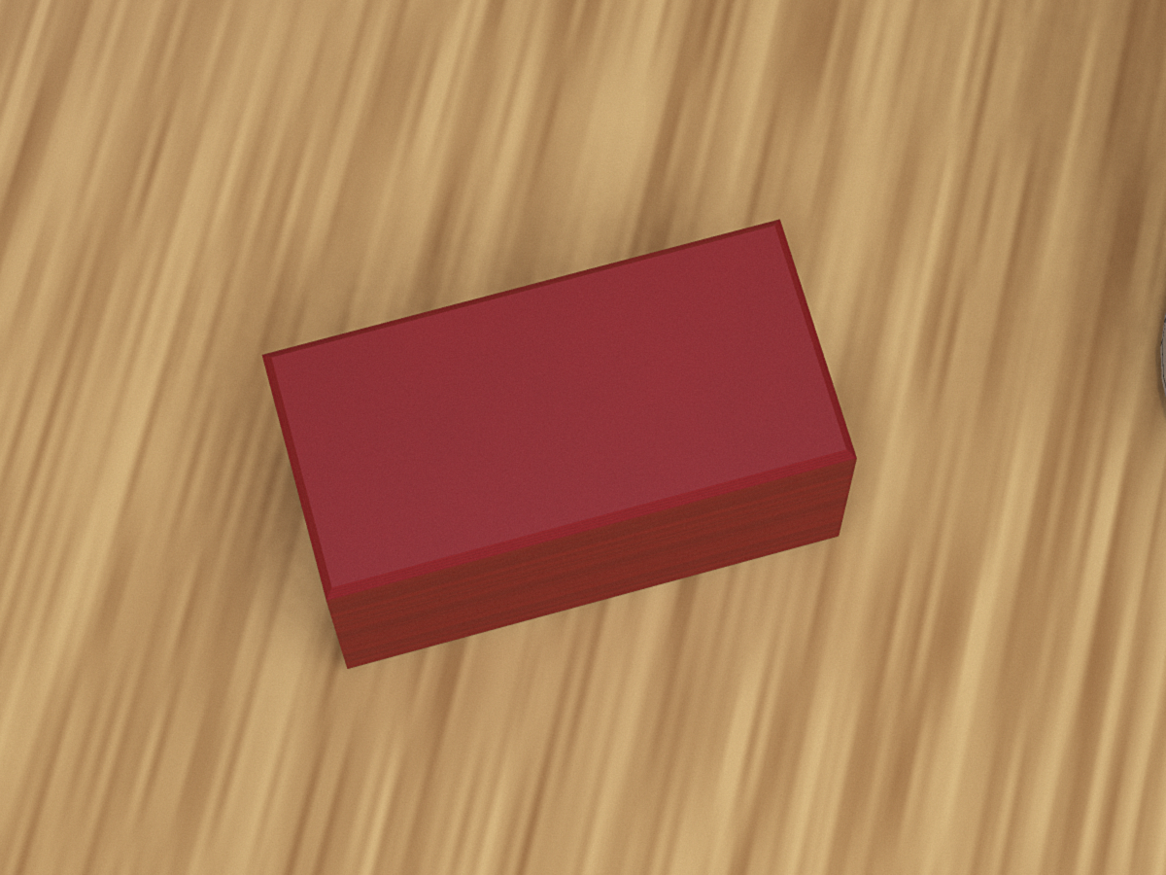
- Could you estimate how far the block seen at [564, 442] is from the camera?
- Looks like 461mm.
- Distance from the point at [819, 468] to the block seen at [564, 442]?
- It comes to 37mm.
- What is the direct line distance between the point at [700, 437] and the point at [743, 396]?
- Looks like 9mm.
